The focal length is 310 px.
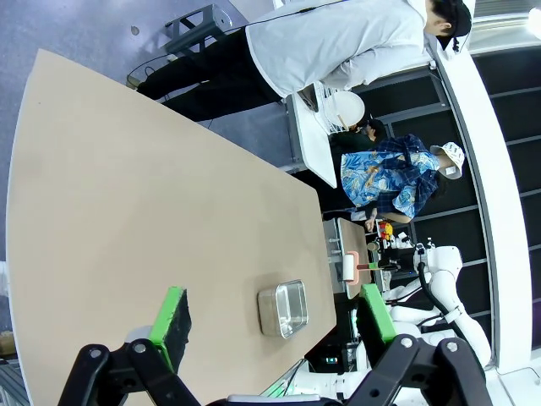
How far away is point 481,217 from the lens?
12.333 feet

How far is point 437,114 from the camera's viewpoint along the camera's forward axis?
13.773 ft

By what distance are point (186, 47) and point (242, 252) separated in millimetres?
1663

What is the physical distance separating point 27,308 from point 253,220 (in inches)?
21.72

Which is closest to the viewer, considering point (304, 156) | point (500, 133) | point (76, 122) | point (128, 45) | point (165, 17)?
point (76, 122)

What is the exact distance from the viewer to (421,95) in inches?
169.72

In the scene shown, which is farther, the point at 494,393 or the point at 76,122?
the point at 494,393

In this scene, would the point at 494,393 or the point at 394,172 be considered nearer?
the point at 394,172

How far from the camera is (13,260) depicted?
0.779ft

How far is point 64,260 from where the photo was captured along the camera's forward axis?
0.299 m

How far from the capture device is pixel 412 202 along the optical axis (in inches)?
71.94

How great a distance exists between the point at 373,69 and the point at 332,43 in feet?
0.561

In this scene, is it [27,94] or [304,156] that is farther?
[304,156]

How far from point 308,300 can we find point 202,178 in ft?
1.933

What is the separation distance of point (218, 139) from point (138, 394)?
1.738ft

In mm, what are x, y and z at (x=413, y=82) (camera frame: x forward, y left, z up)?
(4372, -2362, 2051)

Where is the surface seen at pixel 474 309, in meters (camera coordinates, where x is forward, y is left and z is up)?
(3.660, -3.025, -1.492)

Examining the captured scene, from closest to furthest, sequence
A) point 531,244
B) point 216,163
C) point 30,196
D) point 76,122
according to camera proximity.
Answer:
1. point 30,196
2. point 76,122
3. point 216,163
4. point 531,244

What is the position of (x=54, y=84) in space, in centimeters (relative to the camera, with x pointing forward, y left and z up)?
(31.1, 28.2, 16.2)

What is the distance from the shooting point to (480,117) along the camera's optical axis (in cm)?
367.8

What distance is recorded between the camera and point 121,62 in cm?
139.4

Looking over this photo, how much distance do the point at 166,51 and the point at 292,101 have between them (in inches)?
40.61

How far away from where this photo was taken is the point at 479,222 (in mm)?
3784
